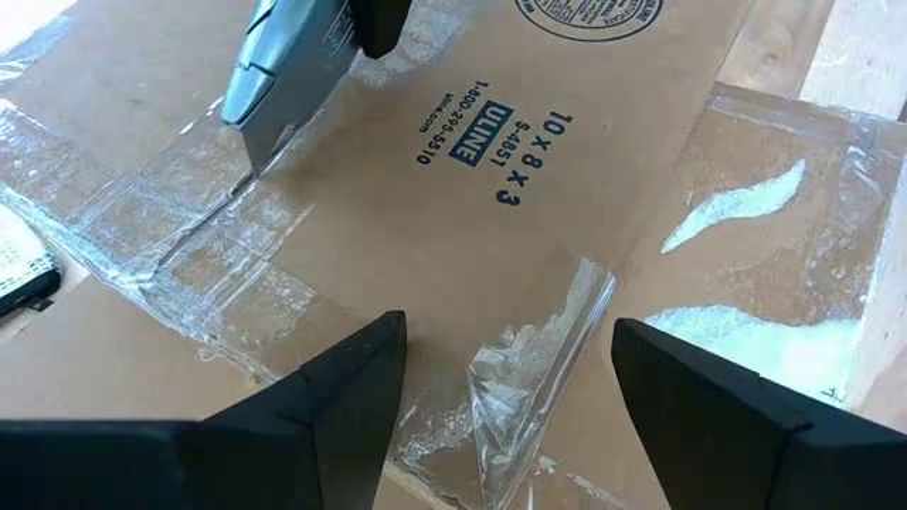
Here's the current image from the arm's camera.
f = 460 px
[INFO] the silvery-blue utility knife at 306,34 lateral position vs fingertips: 1.9 in to the left
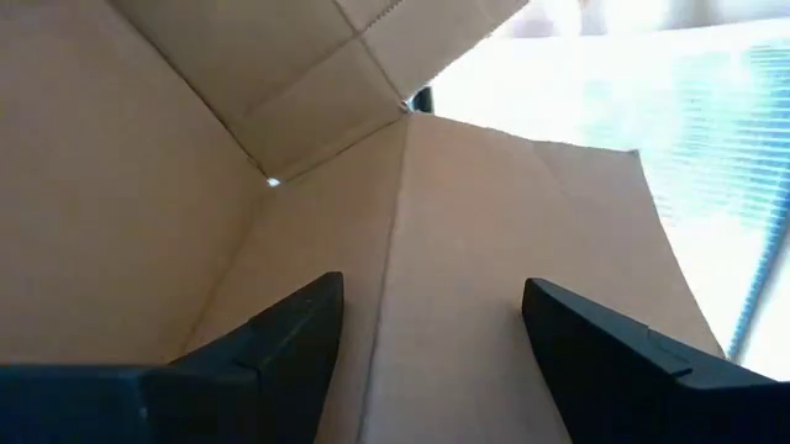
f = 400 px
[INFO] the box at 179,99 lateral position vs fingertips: 4.1 in to the left
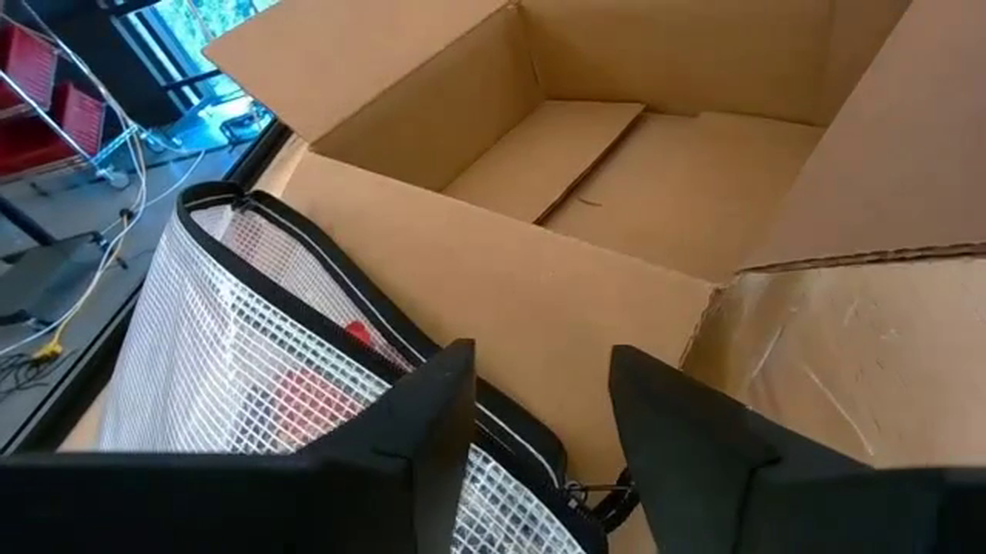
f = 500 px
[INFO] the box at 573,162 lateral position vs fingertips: 1.7 in to the right
